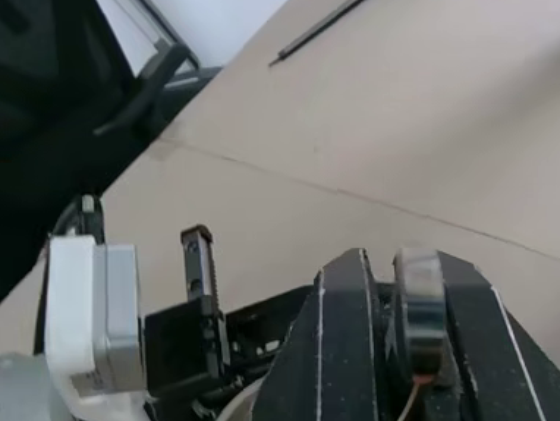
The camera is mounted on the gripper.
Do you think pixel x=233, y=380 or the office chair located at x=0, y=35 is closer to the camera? Pixel x=233, y=380
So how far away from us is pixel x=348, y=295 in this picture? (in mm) 77 mm
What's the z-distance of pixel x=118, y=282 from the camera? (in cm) 20 cm
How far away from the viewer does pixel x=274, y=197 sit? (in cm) 46 cm
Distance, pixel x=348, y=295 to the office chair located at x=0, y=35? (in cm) 115 cm
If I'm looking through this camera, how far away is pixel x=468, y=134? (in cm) 37 cm
